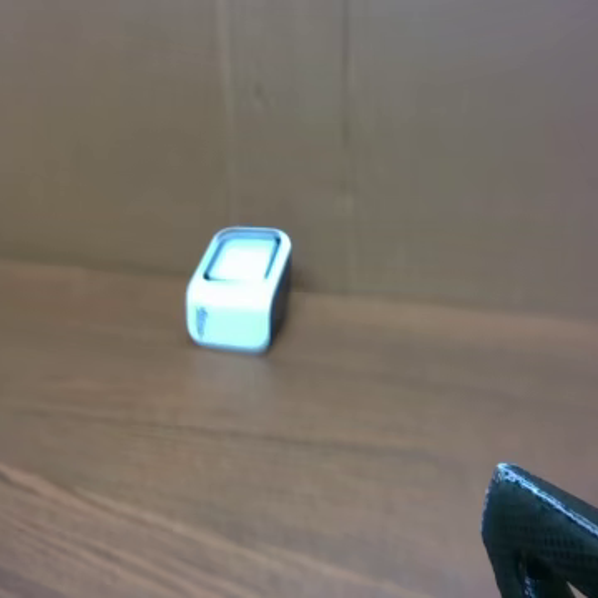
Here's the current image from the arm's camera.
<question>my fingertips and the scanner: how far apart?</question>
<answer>0.445m</answer>
